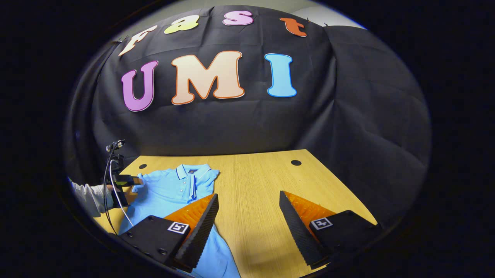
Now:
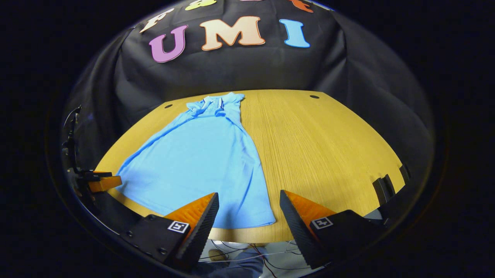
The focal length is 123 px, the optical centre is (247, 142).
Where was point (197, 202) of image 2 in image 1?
on the gripper
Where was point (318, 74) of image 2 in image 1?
[302, 130]
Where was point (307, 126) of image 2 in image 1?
[283, 224]
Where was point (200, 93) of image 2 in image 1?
[174, 154]
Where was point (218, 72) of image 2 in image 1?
[191, 133]
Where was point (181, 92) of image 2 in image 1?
[155, 150]
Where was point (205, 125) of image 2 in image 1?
hidden
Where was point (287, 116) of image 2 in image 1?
[263, 211]
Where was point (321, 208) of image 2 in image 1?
on the gripper
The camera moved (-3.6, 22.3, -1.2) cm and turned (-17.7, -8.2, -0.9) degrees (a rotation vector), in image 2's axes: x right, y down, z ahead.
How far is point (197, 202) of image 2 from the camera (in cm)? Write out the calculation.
Match in image 1: it moves with the camera, so can't triangulate
Depth by eye ≈ 11.2 cm
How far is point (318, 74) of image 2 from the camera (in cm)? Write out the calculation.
Match in image 1: (302, 130)
Lens distortion: too large to triangulate
Depth by eye ≈ 59.4 cm
